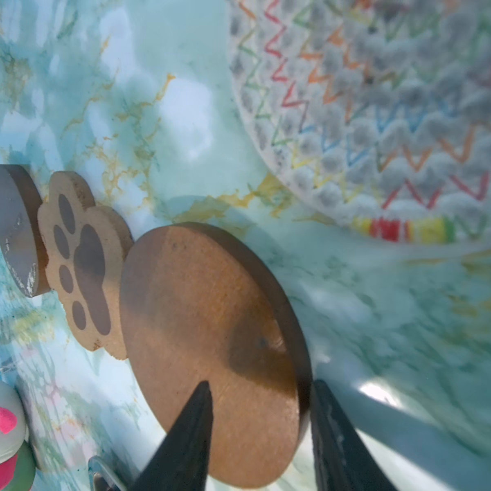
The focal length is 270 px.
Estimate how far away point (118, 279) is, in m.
0.154
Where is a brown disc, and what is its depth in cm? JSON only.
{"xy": [16, 200], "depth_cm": 21.8}
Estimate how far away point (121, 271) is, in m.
0.144
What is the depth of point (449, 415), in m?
0.071
